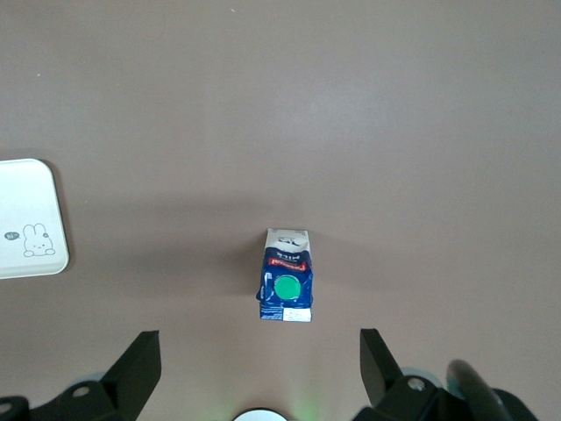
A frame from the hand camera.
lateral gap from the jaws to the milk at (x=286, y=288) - Right by 18 mm
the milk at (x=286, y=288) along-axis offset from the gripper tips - 285 mm
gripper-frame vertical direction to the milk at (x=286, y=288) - Down
